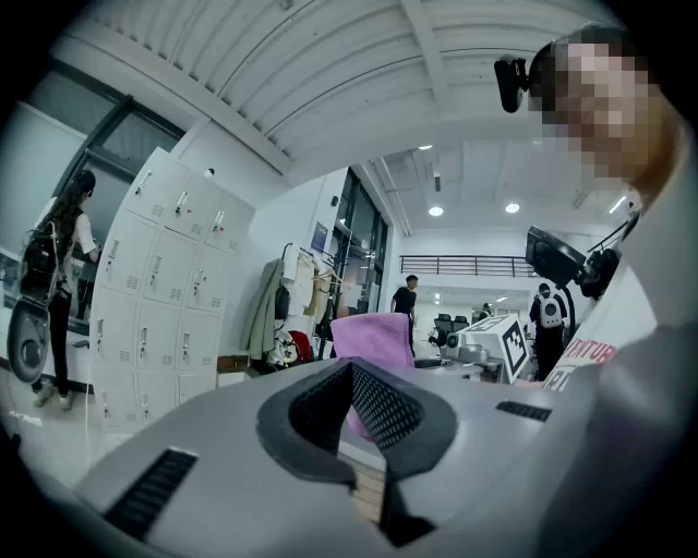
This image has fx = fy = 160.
Question: Compute the norm of the vector from pixel (x=278, y=327) to pixel (x=396, y=131). Report lengths in m.
Answer: 2.23 m

Question: Compute the norm of the vector from pixel (x=485, y=180) to pixel (x=407, y=251). Report lengths in m.
Answer: 3.85 m

Question: Compute the norm of the vector from pixel (x=317, y=298) to pixel (x=470, y=148). Report lengths in m.
Answer: 5.34 m

Question: Which is farther from the spot the photo was taken from, pixel (x=317, y=298) or pixel (x=470, y=148)?
Answer: pixel (x=470, y=148)

Question: Compare the depth of pixel (x=421, y=142) and pixel (x=485, y=180). Which is farther?
Answer: pixel (x=485, y=180)

Question: Camera distance of pixel (x=407, y=251), in m?
Answer: 6.54 m

